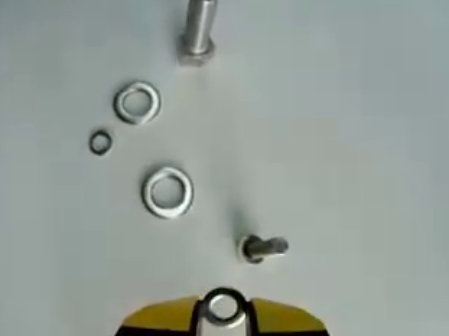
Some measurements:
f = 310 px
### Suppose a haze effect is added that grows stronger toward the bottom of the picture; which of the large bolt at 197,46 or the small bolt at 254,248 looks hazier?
the small bolt

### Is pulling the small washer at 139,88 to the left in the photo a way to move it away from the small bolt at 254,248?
yes

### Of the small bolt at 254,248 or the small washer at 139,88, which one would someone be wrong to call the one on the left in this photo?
the small bolt

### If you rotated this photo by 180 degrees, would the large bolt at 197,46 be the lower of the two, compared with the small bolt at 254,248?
yes

